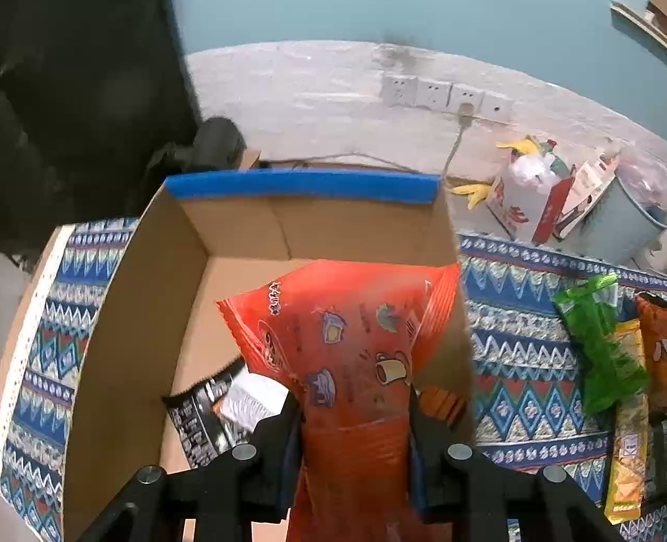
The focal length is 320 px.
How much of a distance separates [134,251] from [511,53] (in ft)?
2.707

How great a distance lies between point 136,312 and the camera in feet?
0.693

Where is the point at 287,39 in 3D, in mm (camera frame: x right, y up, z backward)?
(-114, 555, -618)

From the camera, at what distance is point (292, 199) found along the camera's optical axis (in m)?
0.249

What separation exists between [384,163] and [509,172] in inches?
14.44

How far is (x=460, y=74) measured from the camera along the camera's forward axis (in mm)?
631

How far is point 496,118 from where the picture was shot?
70.4cm

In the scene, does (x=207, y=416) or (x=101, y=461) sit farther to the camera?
(x=207, y=416)

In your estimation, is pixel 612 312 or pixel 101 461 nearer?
pixel 101 461

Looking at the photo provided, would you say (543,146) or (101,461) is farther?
(543,146)

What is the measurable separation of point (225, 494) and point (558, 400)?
1.011 ft

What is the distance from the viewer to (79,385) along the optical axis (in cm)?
14.5

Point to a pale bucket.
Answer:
(628,216)

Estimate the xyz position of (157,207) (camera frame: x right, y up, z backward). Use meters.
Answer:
(-0.144, 0.056, -0.233)

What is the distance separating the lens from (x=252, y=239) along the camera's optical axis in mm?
297

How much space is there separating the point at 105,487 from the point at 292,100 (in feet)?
2.822

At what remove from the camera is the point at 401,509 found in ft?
0.247

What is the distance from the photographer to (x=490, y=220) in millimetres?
845
